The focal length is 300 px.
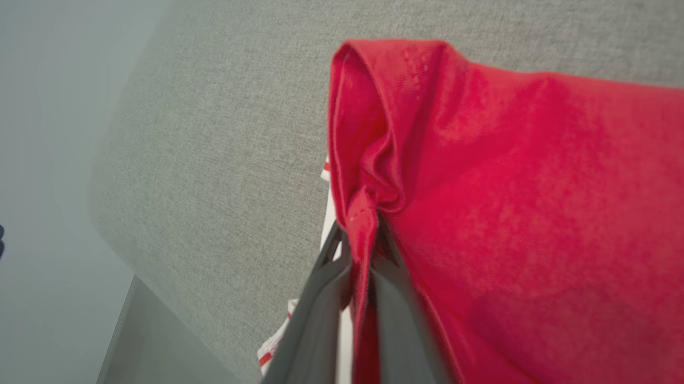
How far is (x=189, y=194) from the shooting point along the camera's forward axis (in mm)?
229

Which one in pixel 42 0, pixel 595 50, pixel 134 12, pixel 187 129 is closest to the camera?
pixel 595 50

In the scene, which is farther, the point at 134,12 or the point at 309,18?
the point at 134,12

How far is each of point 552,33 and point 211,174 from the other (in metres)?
0.215

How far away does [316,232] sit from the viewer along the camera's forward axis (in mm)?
157

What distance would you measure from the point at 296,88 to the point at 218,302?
0.150 m

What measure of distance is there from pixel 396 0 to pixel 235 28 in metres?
0.154

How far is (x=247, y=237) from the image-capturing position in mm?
185

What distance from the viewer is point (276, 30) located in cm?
22.4

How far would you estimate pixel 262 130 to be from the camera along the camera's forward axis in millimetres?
199

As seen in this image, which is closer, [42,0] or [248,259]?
[248,259]

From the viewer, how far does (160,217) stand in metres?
0.246

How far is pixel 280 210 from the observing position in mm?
174

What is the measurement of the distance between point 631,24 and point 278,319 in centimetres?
20.7

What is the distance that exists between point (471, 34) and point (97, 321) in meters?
0.899

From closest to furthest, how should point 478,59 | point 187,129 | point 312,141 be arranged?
point 478,59
point 312,141
point 187,129

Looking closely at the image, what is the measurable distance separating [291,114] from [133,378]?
88.1 centimetres

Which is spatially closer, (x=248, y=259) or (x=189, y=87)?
(x=248, y=259)

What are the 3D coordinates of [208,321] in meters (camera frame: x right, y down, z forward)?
(-0.091, 0.089, 0.200)

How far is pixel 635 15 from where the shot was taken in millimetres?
107

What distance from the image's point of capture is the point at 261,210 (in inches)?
7.20

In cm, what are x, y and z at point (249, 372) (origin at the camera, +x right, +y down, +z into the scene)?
(-5.6, 10.9, 17.5)

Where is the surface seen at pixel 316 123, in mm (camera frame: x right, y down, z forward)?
(-15, -40, 175)
